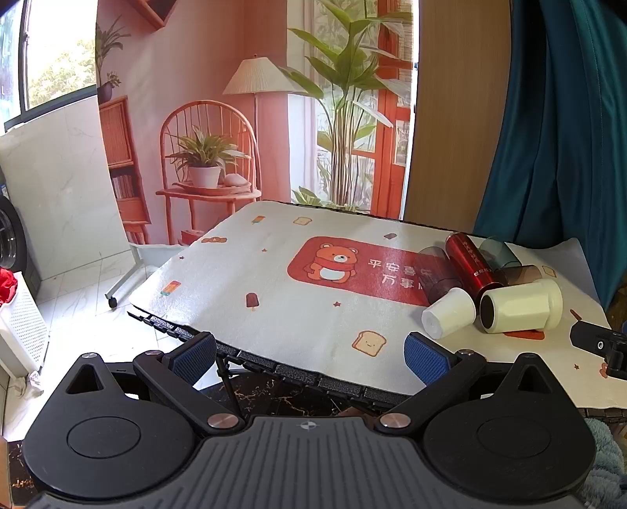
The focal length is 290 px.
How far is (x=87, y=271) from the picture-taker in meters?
1.403

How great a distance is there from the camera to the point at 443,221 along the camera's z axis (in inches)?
32.84

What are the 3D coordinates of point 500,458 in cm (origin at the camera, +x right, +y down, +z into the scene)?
(3.9, 3.9, 4.0)

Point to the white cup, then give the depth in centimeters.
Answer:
(449, 313), 38.9 centimeters

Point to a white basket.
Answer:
(20, 325)

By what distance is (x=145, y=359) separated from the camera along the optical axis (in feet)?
0.283

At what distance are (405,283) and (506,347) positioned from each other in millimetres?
225

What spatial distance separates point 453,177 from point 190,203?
96.3cm

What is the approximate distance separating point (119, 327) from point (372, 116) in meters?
1.292

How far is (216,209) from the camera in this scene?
1090 mm

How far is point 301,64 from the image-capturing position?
2.453ft

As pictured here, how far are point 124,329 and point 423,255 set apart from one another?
46.52 inches

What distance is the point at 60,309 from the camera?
1.116 metres

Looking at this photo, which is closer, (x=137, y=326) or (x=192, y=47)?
(x=192, y=47)

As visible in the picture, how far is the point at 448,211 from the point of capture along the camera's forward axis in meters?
0.803

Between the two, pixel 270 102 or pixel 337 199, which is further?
pixel 337 199

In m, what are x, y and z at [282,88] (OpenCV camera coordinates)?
(-0.087, -0.561, 0.802)

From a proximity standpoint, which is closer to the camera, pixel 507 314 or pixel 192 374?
pixel 192 374

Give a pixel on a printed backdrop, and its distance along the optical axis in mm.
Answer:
[243,110], 860 mm

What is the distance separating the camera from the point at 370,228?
0.719 m
